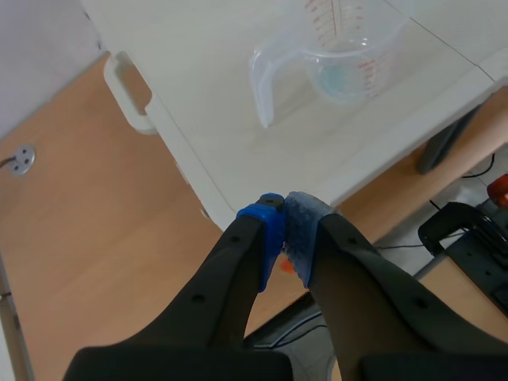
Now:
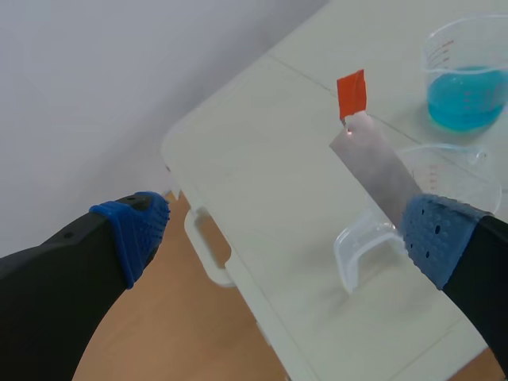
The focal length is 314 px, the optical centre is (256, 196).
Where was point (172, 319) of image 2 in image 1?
[110, 190]
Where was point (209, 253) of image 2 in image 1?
[130, 101]
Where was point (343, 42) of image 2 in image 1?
out of view
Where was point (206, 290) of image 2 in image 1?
[144, 161]
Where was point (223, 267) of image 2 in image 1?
[144, 113]
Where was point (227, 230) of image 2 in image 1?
[148, 75]
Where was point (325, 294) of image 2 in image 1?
[243, 131]
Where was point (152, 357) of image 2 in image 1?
[92, 225]
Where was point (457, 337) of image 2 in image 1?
[358, 161]
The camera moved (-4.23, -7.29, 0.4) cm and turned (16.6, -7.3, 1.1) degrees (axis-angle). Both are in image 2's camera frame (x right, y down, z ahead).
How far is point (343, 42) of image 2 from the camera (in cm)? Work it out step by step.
Same point in image 1: out of view, so can't triangulate
Depth by eye ≈ 51.8 cm
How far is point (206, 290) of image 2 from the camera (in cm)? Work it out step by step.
Same point in image 1: (144, 161)
Lens distortion: small
Corrected for the turn = (144, 161) rotated by (-16.6, 7.3, -1.1) degrees = (187, 254)
Shift in y = 254 - 290 = -36 px
Pixels from centre = 254 - 196 = 58 px
Depth = (focal length * move down - pixels from centre * move ahead) / shift = (314 * (-7.29) - 58 * 0.4) / (-36) = (-2289.06 - 23.2) / (-36) = -2312.26 / (-36) = 64.2 cm
